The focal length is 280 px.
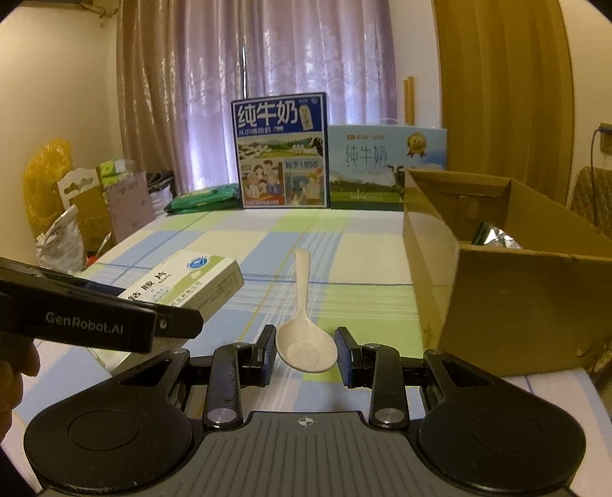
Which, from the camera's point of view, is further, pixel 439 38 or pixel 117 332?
pixel 439 38

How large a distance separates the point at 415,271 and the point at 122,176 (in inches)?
56.28

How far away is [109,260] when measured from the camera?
19.10 inches

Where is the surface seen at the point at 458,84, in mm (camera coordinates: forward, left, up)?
(566, -405, 464)

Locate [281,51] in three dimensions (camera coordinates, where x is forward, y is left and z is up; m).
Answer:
(1.222, 0.121, 1.115)

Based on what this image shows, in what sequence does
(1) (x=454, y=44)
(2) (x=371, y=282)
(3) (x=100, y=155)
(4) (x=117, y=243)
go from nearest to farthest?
(2) (x=371, y=282) < (1) (x=454, y=44) < (4) (x=117, y=243) < (3) (x=100, y=155)

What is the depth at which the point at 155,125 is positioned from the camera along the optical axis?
144.7cm

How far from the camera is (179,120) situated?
1.39m

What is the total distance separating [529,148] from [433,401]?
891 mm

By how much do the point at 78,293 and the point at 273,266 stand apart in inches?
13.83

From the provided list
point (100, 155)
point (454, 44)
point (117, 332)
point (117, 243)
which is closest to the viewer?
point (117, 332)

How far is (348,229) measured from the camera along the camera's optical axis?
54.5cm

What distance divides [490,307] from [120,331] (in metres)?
0.22

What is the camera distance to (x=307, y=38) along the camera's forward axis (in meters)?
1.17

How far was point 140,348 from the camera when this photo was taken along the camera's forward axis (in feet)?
0.33

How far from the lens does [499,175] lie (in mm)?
650

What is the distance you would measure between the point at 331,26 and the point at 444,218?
4.344 feet

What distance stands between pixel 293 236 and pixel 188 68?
4.753ft

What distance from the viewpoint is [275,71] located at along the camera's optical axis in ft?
4.18

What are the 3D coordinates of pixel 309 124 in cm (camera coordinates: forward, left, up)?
(57.5, -1.1, 29.9)

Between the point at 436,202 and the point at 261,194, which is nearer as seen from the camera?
the point at 436,202

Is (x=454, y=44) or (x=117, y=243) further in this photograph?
(x=117, y=243)

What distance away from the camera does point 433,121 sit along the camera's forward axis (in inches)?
27.21
